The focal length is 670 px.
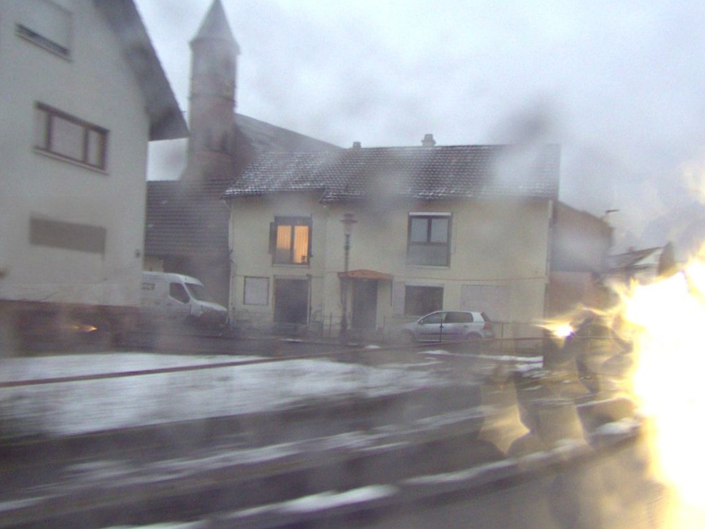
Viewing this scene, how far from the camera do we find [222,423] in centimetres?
693

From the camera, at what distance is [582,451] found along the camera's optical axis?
27.0 ft

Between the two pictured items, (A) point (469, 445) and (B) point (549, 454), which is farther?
(B) point (549, 454)

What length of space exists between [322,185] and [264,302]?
19.2 feet

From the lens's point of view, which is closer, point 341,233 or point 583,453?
point 583,453

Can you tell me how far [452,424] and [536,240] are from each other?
21.8 m

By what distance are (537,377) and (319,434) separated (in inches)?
255

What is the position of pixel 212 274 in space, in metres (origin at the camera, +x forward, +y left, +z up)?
(31.68, 6.73, -0.46)

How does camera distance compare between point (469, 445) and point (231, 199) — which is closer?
point (469, 445)

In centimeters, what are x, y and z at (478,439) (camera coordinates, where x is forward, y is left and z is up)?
(735, -138, -185)

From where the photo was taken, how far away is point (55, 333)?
582 inches

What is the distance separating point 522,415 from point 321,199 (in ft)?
77.9

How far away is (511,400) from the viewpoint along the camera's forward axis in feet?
28.6

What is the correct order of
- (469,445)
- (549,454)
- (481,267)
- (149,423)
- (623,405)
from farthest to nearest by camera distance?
1. (481,267)
2. (623,405)
3. (549,454)
4. (469,445)
5. (149,423)

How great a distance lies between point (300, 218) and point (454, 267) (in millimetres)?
7530

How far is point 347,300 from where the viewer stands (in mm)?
29214

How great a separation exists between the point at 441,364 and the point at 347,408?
3.77m

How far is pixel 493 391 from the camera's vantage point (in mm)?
9481

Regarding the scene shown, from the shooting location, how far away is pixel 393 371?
1001 centimetres

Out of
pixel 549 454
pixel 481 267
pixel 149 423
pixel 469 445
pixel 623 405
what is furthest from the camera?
pixel 481 267

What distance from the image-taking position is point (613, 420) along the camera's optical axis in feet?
31.3

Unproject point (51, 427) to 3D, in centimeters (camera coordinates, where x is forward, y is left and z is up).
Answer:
(598, 282, -146)

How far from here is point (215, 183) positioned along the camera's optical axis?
35860 mm
